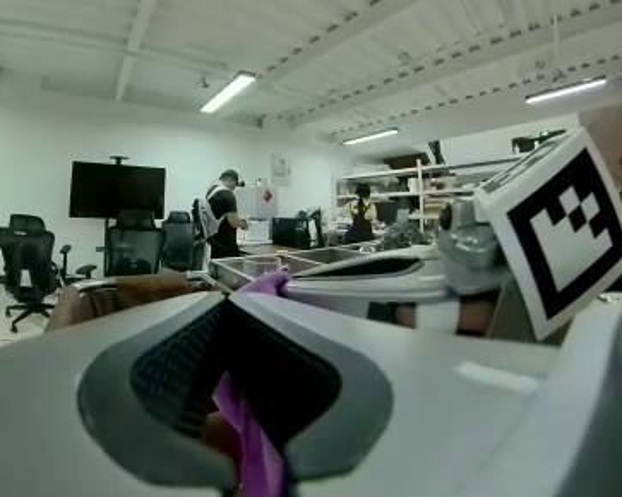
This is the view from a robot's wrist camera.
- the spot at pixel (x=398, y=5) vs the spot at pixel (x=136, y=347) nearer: the spot at pixel (x=136, y=347)
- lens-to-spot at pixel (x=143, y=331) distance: 7.3 cm
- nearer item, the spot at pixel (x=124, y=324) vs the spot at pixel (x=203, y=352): the spot at pixel (x=124, y=324)
